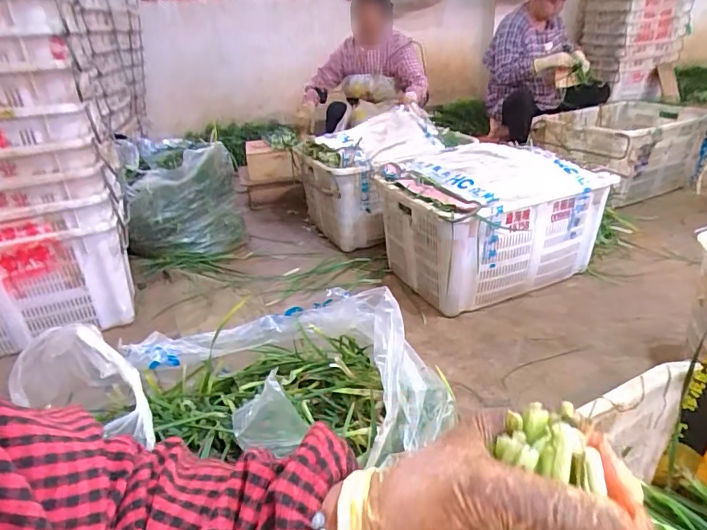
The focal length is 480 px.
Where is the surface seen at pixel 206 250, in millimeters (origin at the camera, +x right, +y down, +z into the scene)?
(-619, -59, 2011)

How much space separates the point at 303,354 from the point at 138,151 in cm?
162.2

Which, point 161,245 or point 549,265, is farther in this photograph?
point 161,245

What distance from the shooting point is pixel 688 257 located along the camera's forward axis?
6.202 ft

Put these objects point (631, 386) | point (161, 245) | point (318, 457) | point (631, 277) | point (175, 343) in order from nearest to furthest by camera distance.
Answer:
point (318, 457) < point (631, 386) < point (175, 343) < point (631, 277) < point (161, 245)

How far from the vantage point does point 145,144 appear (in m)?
2.136

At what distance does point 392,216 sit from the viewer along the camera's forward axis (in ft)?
5.473

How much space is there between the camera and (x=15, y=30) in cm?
113.6

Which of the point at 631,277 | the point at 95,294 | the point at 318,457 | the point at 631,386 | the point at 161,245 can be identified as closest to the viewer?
the point at 318,457

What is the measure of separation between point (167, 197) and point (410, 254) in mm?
970

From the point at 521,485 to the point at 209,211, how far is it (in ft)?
6.201

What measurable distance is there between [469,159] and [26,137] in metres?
1.304

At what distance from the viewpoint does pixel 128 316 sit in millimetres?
1565

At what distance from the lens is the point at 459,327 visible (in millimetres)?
1513

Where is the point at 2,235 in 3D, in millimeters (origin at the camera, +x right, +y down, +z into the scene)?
(-960, -80, 1312)

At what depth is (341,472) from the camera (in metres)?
0.269

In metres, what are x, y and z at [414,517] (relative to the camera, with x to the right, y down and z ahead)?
(0.028, 0.117, 0.221)

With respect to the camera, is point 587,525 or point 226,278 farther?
point 226,278

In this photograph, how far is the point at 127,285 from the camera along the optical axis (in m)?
1.594

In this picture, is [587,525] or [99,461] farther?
[99,461]

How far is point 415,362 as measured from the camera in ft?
2.200

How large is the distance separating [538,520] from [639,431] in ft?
2.204

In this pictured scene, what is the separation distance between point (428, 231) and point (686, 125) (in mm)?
1729
